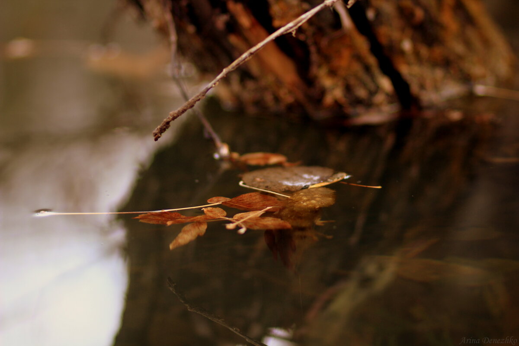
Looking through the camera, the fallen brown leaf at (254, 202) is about 0.272 m away.
